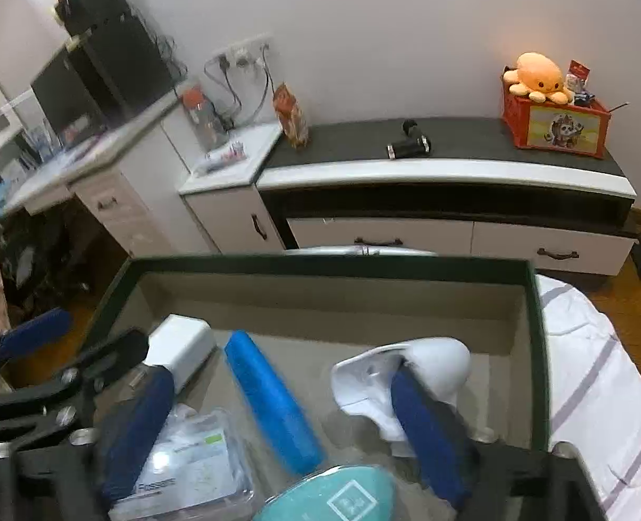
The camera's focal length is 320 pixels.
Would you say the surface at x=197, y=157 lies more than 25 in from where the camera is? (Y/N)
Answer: Y
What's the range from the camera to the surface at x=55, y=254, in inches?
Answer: 52.5 in
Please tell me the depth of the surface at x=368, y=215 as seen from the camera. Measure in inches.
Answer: 37.6 in
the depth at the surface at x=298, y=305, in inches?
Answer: 8.3 in
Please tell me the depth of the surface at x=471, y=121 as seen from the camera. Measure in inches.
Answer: 37.0 in
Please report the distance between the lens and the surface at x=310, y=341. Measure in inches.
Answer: 8.0 in
